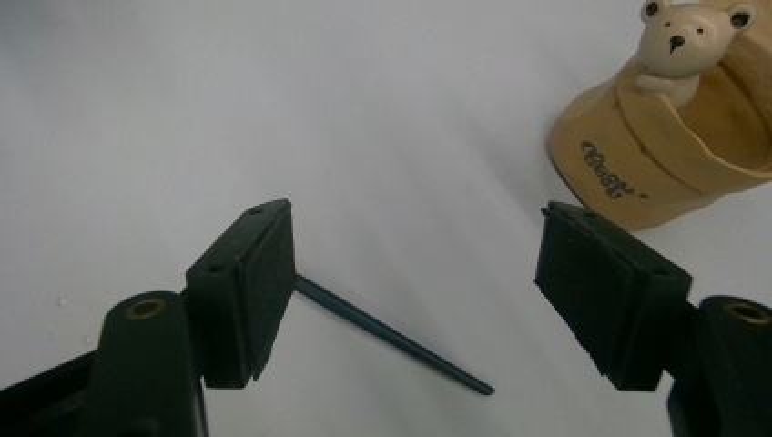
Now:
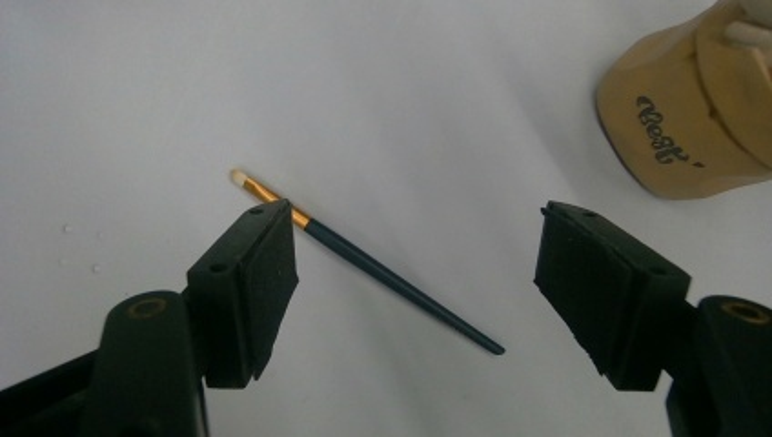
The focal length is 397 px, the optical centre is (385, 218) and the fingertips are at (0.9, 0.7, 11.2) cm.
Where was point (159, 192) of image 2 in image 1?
[152, 259]
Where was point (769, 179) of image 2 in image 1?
[707, 204]
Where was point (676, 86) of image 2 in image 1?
[609, 130]
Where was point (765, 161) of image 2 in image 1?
[697, 187]
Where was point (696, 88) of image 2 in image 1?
[625, 130]
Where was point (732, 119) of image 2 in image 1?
[659, 153]
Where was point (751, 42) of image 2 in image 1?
[657, 89]
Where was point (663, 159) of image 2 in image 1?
[613, 194]
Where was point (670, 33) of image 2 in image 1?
[599, 89]
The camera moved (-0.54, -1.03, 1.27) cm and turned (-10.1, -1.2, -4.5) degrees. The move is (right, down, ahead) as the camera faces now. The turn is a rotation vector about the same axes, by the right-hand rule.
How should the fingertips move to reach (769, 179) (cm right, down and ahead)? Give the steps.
Same point in image 1: (707, 204)
Lens distortion: small
With the camera's turn undone = (707, 204) rotated by (10.1, 1.2, 4.5) degrees = (729, 159)
Parallax in x = 729 − 769 = -40 px
Pixels from centre = 729 − 385 = 344 px
Depth = (focal length × move right − pixels from centre × move ahead) / parallax = (397 × (-0.54) − 344 × 1.27) / (-40) = (-214.38 − 436.88) / (-40) = -651.26 / (-40) = 16.3 cm
Right of the camera = (x − centre x) × depth / focal length = (769 − 385) × 16.3 / 397 = 15.8 cm
Down from the camera = (y − centre y) × depth / focal length = (179 − 218) × 16.3 / 397 = -1.6 cm
Offset = (right, down, depth) − fingertips = (15.8, -1.6, 16.3) − (0.9, 0.7, 11.2) = (14.9, -2.3, 5.1) cm
If I closed now, would that point be between the fingertips? no
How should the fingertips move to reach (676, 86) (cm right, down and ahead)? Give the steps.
Same point in image 1: (609, 130)
Lens distortion: small
With the camera's turn undone = (609, 130) rotated by (10.1, 1.2, 4.5) degrees = (642, 71)
Parallax in x = 642 − 676 = -34 px
Pixels from centre = 642 − 385 = 257 px
Depth = (focal length × move right − pixels from centre × move ahead) / parallax = (397 × (-0.54) − 257 × 1.27) / (-34) = (-214.38 − 326.39) / (-34) = -540.77 / (-34) = 15.9 cm
Right of the camera = (x − centre x) × depth / focal length = (676 − 385) × 15.9 / 397 = 11.7 cm
Down from the camera = (y − centre y) × depth / focal length = (86 − 218) × 15.9 / 397 = -5.3 cm
Offset = (right, down, depth) − fingertips = (11.7, -5.3, 15.9) − (0.9, 0.7, 11.2) = (10.8, -6.0, 4.7) cm
If I closed now, would that point be between the fingertips? no
